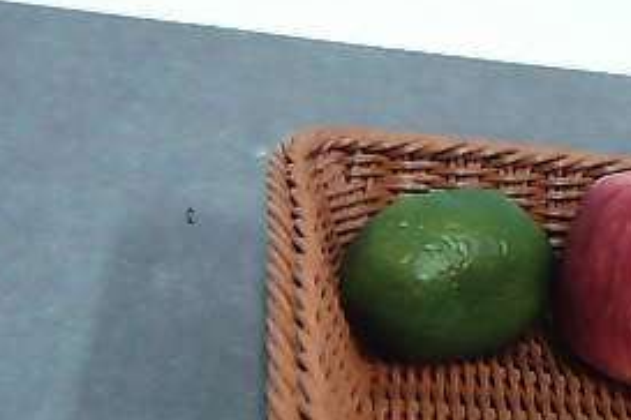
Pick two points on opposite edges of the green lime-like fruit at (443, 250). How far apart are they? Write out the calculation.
Actual size ~ 5.7 cm
Edge pixels: (431, 190), (464, 357)
Size in pixels = sqrt((464 - 431)**2 + (357 - 190)**2) = 170 px
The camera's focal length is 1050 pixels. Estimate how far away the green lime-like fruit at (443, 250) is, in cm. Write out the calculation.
Distance = focal length * actual size / size in pixels = 1050 * 5.7 / 170 = 35.2 cm
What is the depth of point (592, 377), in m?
0.375
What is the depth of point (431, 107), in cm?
63.5
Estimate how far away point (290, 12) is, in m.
0.699
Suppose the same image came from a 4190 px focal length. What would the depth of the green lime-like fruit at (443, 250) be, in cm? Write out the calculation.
Distance = focal length * actual size / size in pixels = 4190 * 5.7 / 170 = 140.5 cm
